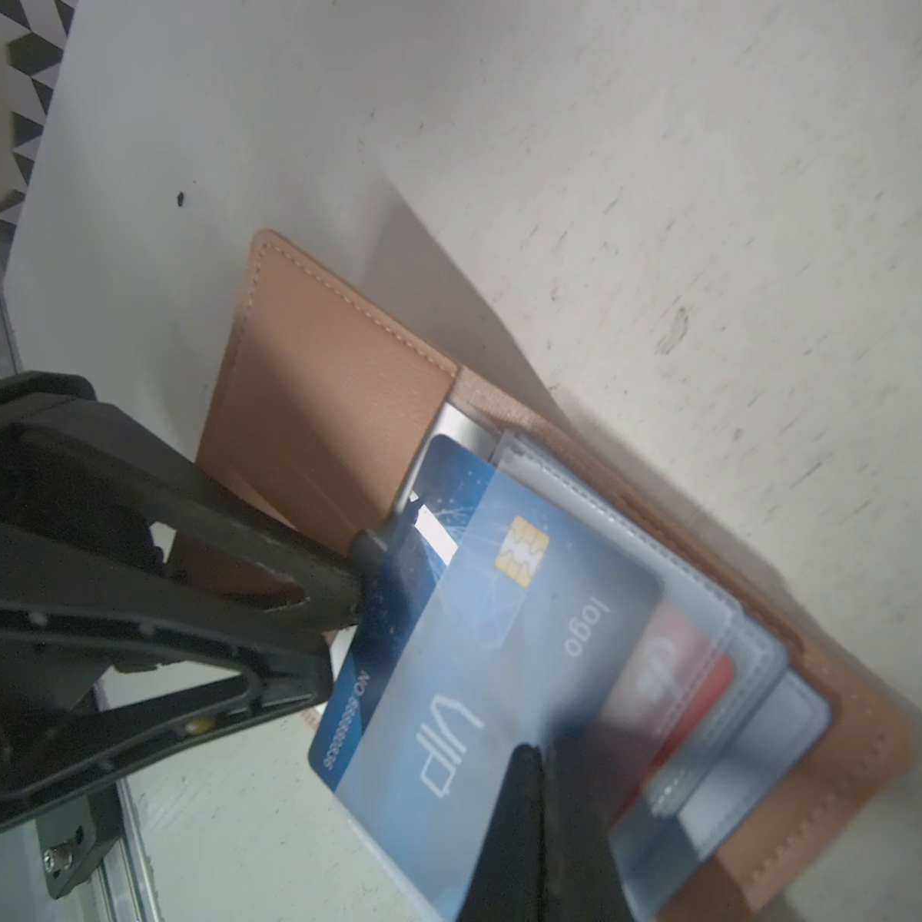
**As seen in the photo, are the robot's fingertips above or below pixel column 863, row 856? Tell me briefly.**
The robot's fingertips appear above pixel column 863, row 856 in the photo.

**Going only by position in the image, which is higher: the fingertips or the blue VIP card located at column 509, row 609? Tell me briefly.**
In the image, the blue VIP card located at column 509, row 609 appears higher than the fingertips.

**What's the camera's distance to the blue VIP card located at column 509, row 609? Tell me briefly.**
4.0 inches.

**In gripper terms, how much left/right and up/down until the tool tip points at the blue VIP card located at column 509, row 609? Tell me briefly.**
It needs 0.1 inches to the right and 0.8 inches up.

